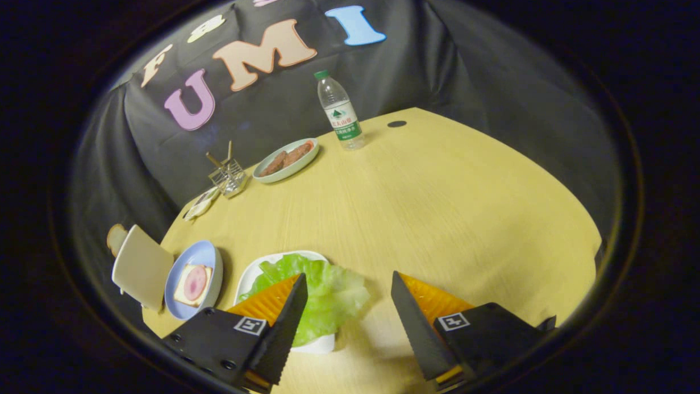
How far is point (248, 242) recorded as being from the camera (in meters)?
0.301

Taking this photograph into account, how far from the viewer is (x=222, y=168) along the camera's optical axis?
45.2 cm

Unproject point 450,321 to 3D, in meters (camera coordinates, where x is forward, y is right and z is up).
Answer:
(0.058, 0.047, -0.066)

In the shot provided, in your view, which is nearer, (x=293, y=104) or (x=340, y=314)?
(x=340, y=314)

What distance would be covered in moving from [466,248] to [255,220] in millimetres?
372

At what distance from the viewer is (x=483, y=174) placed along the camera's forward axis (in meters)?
0.241

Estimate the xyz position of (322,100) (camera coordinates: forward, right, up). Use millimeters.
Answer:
(378, -64, 257)

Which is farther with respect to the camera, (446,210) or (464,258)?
(446,210)

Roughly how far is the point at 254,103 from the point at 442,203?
814 mm

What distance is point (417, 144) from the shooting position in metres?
0.378

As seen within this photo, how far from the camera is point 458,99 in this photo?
0.620 m

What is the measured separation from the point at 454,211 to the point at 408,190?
8.4 centimetres

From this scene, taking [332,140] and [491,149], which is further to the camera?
[332,140]

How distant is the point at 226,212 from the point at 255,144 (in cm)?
45.6

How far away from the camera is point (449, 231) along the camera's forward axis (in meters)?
0.191

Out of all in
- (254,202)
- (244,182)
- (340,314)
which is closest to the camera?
(340,314)

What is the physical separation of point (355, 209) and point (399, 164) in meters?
0.140

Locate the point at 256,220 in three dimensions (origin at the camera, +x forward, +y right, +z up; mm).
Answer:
(350, -194, -53)

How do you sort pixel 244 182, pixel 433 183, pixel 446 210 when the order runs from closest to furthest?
pixel 446 210
pixel 433 183
pixel 244 182

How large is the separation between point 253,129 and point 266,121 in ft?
0.245

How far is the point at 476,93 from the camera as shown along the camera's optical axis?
56.9 centimetres

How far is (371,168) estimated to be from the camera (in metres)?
0.359

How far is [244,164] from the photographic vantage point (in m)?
0.787
